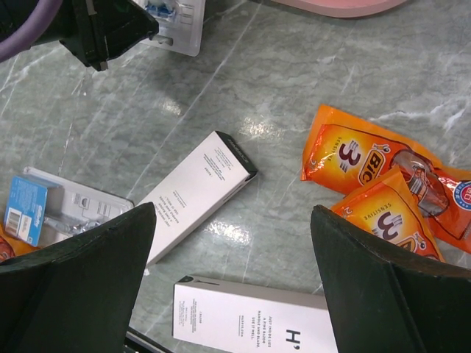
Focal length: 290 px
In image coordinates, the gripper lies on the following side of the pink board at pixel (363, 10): left.
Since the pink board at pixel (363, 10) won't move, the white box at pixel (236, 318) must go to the right in the image to meet it.
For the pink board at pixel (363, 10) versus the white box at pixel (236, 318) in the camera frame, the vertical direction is up.
